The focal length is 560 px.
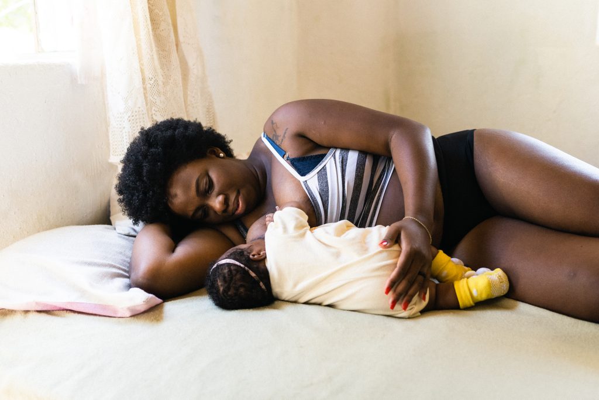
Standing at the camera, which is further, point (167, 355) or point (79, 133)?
point (79, 133)

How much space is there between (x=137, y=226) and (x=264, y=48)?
151cm

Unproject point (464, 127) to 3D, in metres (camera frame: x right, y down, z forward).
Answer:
(0.99, -0.43, 3.34)

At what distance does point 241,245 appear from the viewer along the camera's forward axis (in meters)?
1.53

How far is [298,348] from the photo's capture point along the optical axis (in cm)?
122

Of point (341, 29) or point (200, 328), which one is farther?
point (341, 29)

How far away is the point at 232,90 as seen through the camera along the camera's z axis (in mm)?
2898

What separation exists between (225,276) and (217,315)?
0.34 ft

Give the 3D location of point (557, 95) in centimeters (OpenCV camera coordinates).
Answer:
(136, -55, 295)

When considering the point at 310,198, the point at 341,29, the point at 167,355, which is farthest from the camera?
the point at 341,29

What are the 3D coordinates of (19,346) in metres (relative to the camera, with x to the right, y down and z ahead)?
(-0.67, 0.35, 1.34)

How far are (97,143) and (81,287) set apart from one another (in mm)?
794

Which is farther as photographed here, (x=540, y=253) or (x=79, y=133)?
(x=79, y=133)

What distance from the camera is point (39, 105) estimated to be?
1.90 m

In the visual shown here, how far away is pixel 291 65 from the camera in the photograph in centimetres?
328

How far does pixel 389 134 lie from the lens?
165 cm

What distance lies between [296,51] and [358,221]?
6.18 ft

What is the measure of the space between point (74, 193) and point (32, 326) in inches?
28.7

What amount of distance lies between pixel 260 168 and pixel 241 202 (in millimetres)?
165

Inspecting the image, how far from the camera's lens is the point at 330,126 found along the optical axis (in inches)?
65.7

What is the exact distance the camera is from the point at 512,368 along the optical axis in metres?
1.09

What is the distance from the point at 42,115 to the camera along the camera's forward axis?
192cm

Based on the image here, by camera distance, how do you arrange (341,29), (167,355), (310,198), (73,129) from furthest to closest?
(341,29) > (73,129) > (310,198) > (167,355)
